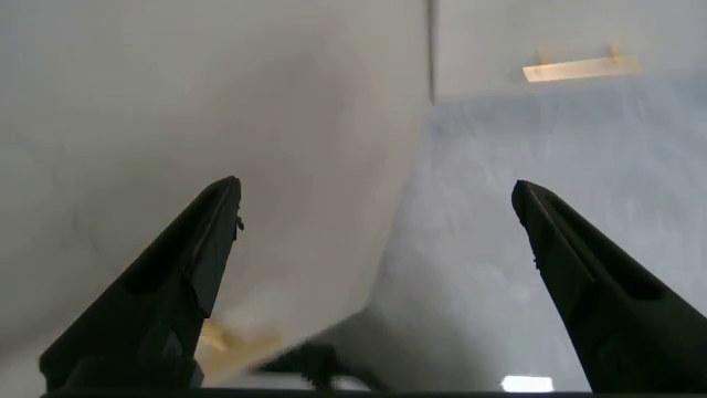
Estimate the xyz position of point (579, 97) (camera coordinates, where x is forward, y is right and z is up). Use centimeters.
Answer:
(72.7, 46.4, 20.1)

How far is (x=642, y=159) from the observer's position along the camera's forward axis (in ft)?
2.237

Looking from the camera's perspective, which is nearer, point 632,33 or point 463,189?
point 632,33

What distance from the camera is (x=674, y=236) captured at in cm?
64.3

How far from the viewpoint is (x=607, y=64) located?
1.856 ft

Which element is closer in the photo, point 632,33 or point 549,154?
point 632,33

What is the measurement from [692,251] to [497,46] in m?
0.507

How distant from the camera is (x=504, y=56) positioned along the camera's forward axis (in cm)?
57.0

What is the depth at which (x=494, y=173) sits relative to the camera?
0.734 metres

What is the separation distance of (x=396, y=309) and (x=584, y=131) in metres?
0.517

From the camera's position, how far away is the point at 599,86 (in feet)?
2.374

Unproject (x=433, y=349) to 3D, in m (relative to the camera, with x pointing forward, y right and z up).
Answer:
(0.692, 0.159, -0.294)

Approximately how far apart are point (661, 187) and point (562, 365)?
0.376 m

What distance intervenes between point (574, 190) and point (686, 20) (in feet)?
1.014

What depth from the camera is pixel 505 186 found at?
0.728 metres

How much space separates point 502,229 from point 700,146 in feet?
1.281

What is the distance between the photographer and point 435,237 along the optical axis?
0.735 meters

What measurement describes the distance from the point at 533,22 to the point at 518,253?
0.409 m

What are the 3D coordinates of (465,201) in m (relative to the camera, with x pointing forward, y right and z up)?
(0.735, 0.233, -0.010)

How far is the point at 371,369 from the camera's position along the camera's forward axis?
0.712m
